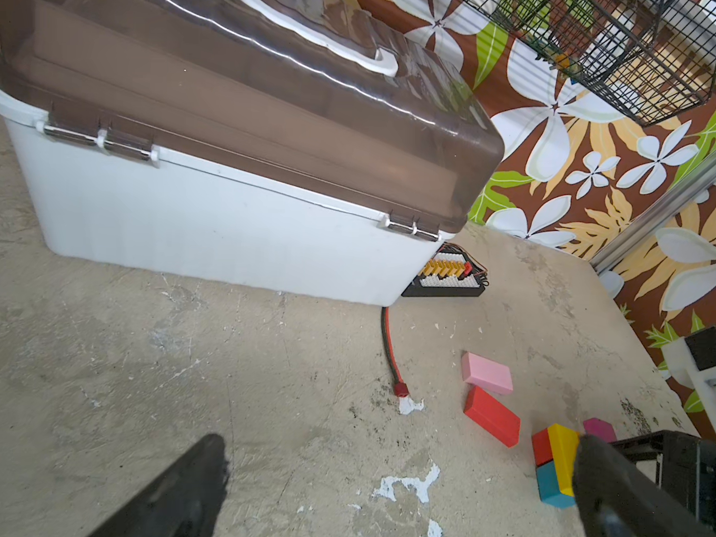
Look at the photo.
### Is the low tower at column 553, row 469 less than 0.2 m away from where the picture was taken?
no

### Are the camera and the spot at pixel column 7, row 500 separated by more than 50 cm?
no

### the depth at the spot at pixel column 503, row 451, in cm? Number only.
36.2

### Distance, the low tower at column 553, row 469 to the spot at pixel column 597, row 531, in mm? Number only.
324

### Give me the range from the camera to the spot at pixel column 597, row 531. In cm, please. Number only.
8.0

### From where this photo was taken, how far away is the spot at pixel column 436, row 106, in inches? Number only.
9.8

